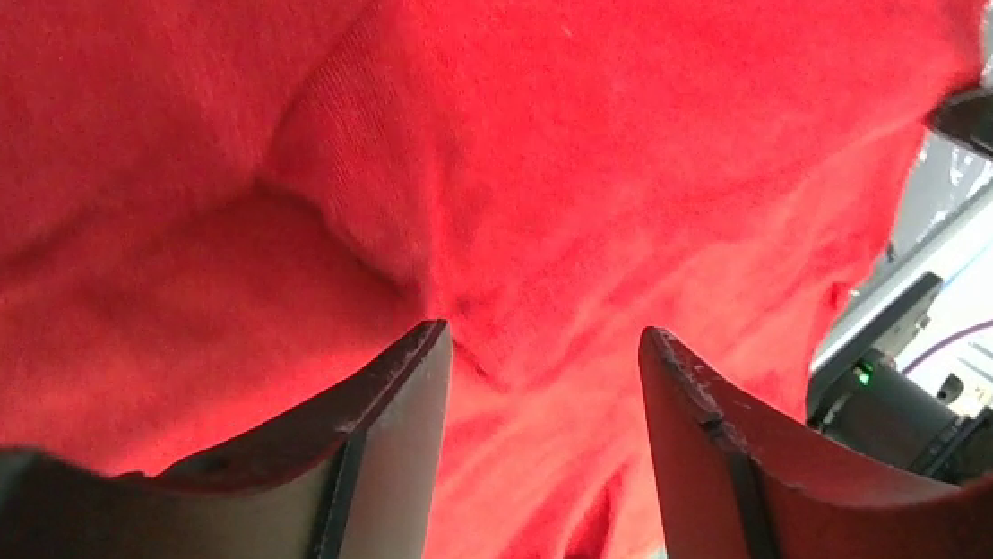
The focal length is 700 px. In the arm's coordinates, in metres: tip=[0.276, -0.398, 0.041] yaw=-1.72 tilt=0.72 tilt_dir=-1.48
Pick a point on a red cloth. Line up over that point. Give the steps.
Red cloth: at (552, 79)
Spot straight below the gripper: (485, 283)
Error right in the image ≈ 0.017 m
Error up in the image ≈ 0.047 m
Image right, in the arm's axes = (cos(yaw), sin(yaw)) = (cos(-1.72), sin(-1.72)) = (-0.149, -0.989)
Image up, in the arm's axes = (-sin(yaw), cos(yaw)) = (0.989, -0.149)
Move = error right × image right + error up × image up = 0.017 × (-0.149, -0.989) + 0.047 × (0.989, -0.149) = (0.044, -0.024) m
New position = tip + move = (0.276, -0.398) + (0.044, -0.024) = (0.320, -0.422) m
Distance to move = √(0.044² + (-0.024)²) = 0.050 m
Lined up to begin with (within 0.02 m)? 0.050 ≥ 0.02, so no
